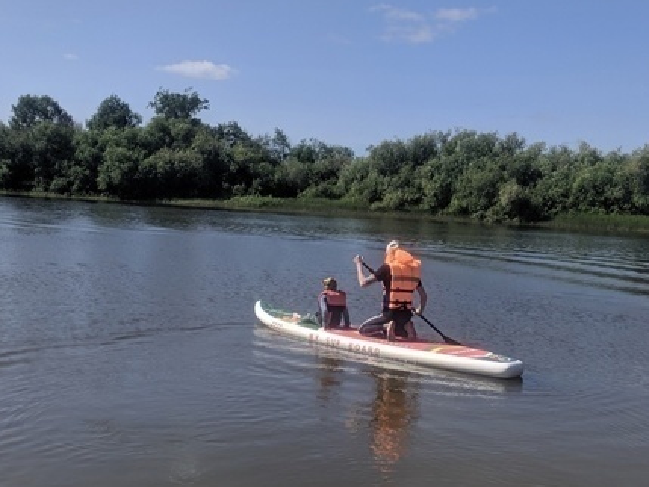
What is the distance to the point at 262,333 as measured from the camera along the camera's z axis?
15677 millimetres

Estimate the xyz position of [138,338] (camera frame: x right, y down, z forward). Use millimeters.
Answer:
(-3472, 1774, 14635)

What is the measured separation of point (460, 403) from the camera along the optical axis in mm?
10986

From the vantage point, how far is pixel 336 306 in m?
14.9

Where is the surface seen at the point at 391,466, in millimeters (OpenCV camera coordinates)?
(721, 2411, 8315)

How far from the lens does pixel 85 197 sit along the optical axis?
251 feet

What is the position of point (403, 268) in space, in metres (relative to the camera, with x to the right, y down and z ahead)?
(1.39, 0.45, 13.89)

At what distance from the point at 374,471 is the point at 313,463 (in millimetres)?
656

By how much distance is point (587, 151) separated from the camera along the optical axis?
243 feet

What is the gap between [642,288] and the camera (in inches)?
1042

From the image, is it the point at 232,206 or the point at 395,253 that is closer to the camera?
the point at 395,253

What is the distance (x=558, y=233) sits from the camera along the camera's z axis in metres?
54.0

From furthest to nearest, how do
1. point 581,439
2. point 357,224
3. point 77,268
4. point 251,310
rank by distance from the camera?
1. point 357,224
2. point 77,268
3. point 251,310
4. point 581,439

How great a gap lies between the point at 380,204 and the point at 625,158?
2229cm

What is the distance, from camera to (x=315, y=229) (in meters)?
49.6

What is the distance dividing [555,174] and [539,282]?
44399 mm

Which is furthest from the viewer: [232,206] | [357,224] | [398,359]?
[232,206]

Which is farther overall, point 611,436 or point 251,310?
point 251,310

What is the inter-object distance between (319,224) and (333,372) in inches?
1655

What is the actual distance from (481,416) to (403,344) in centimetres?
332

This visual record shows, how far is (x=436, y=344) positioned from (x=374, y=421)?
3.76 m

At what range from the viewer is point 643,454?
908 cm

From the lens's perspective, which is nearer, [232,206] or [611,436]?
[611,436]
